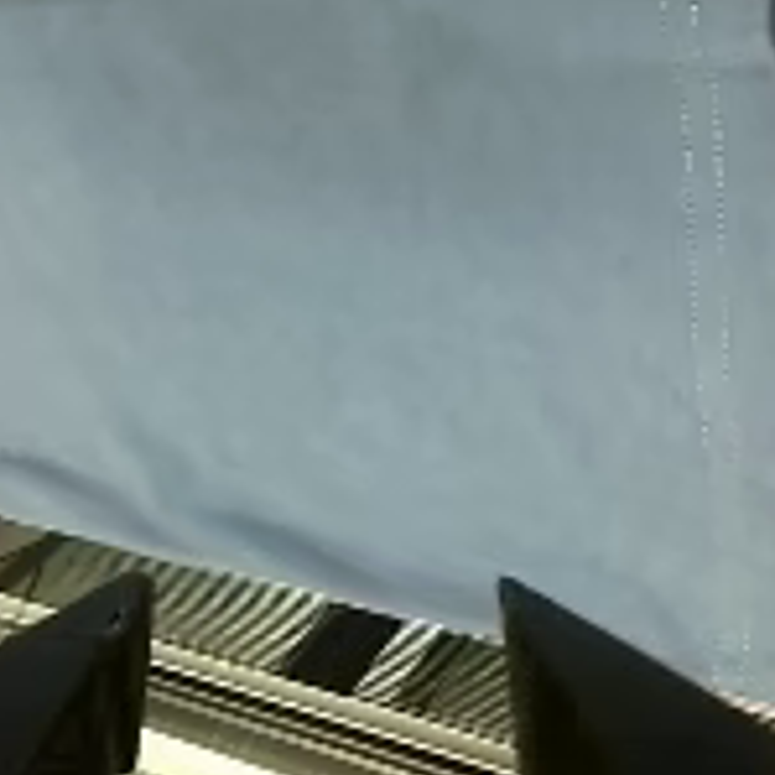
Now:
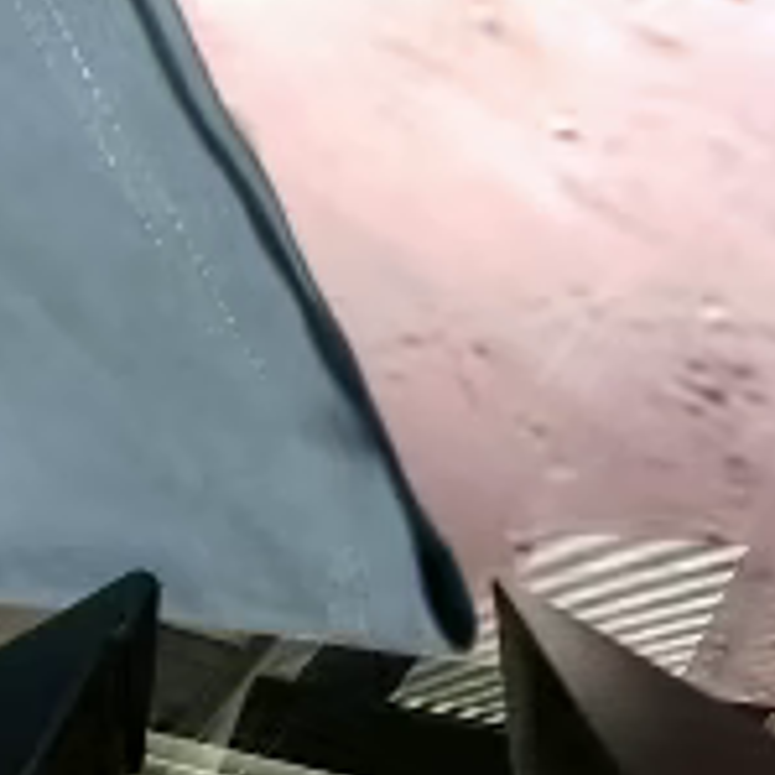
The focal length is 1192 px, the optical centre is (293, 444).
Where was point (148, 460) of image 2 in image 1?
[575, 550]
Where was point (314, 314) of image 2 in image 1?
out of view
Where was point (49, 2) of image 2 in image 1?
[707, 299]
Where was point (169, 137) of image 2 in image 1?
[745, 390]
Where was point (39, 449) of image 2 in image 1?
[469, 521]
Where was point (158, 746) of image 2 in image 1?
[383, 724]
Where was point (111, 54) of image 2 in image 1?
[736, 339]
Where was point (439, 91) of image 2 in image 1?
out of view
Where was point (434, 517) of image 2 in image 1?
out of view
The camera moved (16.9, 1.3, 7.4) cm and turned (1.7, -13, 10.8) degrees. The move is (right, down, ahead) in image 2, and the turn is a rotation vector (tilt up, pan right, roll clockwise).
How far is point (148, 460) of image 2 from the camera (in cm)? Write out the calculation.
In image 1: (575, 550)
Lens distortion: small
With the camera's turn undone = (575, 550) rotated by (-1.7, 13, -10.8) degrees = (902, 510)
Disparity in x = 902 − 148 = 754 px
Pixels from centre = 902 − 293 = 609 px
Depth = (focal length × move right − pixels from centre × move ahead) ÷ disparity = (1192 × 16.9 − 609 × 7.4) ÷ 754 = (20144.8 − 4506.6) ÷ 754 = 15638.2 ÷ 754 = 20.7 cm
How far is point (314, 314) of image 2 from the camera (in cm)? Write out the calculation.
In image 1: out of view, so can't triangulate
Depth by eye ≈ 16.6 cm
